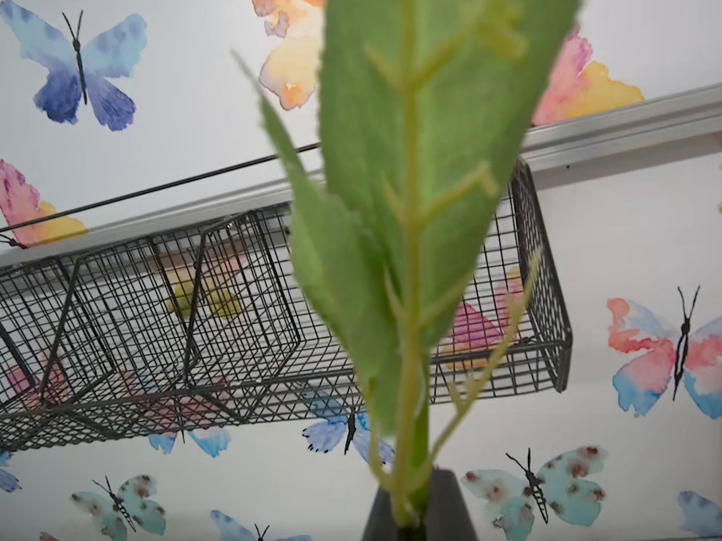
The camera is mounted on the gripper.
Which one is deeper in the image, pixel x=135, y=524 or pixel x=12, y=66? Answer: Pixel x=135, y=524.
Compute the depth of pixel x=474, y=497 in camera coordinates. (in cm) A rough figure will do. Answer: Around 42 cm.
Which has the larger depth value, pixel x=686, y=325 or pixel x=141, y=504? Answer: Pixel x=141, y=504.
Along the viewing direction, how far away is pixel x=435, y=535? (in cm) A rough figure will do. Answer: Around 7 cm.
